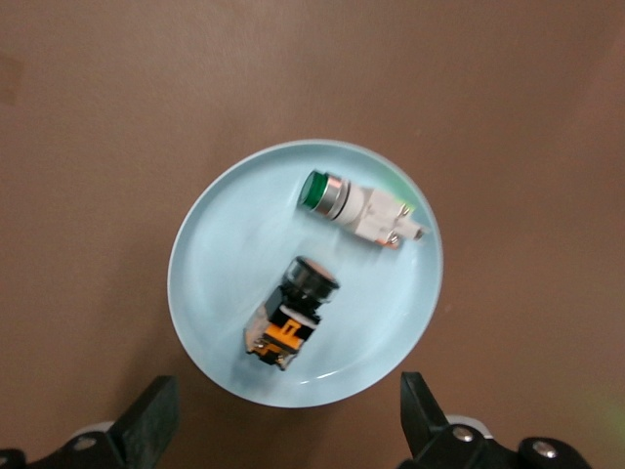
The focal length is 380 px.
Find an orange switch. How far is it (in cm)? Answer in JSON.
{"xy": [292, 316], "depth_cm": 23.1}
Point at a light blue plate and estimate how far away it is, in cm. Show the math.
Position in the image: (216, 264)
Edge pixels: (168, 274), (442, 274)
Span in the image = 442 − 168 = 274 px
Physical span ≈ 18.6 cm
Depth = focal length × physical span ÷ span in the image = 380 × 18.6 ÷ 274 = 25.8 cm
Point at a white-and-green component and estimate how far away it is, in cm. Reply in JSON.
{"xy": [361, 207], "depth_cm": 23.2}
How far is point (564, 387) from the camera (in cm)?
35.4
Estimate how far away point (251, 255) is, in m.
0.252
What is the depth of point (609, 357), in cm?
35.9
